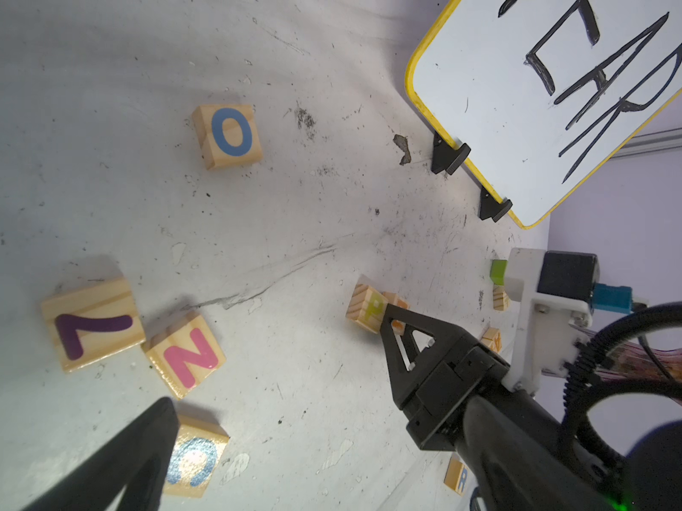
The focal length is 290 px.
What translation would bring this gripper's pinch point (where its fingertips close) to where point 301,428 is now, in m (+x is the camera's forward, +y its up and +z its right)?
(0.115, -0.070, -0.024)

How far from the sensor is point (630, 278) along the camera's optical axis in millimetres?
645

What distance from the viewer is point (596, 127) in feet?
1.248

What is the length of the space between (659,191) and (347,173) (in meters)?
0.777

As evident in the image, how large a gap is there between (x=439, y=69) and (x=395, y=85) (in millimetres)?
41

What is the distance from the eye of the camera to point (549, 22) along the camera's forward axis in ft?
0.884

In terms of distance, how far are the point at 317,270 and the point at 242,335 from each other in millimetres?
70

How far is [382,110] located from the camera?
26.6 centimetres

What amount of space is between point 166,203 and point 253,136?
0.060 meters

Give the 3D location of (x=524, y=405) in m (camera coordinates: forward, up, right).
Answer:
(0.175, -0.082, 0.106)

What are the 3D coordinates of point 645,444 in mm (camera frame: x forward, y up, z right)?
(103, -59, 102)

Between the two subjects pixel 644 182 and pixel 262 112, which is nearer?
pixel 262 112

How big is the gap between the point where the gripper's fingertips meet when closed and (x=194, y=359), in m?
0.085

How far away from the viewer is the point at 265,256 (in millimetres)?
187

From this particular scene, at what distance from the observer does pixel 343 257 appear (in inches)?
9.31

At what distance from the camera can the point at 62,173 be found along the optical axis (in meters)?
0.118

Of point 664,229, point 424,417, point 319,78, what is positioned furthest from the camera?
point 664,229

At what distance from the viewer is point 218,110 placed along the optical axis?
14.9 cm

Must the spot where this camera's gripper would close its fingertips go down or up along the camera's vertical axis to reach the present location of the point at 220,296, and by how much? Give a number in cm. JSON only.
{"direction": "up", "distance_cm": 2.7}

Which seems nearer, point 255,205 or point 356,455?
point 255,205

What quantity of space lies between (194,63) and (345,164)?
12.1 centimetres

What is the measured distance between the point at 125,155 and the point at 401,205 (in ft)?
0.750

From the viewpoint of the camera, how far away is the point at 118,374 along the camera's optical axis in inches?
5.23

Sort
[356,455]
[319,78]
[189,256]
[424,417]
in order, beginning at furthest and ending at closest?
[356,455], [319,78], [424,417], [189,256]

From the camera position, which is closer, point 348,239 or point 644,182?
point 348,239

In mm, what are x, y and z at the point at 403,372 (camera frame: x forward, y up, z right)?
(209, -78, 44)

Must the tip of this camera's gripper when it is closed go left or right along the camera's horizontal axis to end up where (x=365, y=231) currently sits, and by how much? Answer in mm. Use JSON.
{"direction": "right", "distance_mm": 26}
